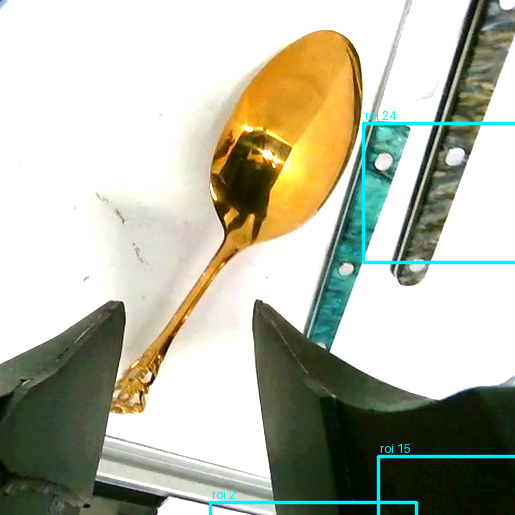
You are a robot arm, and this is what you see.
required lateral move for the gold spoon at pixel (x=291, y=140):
right
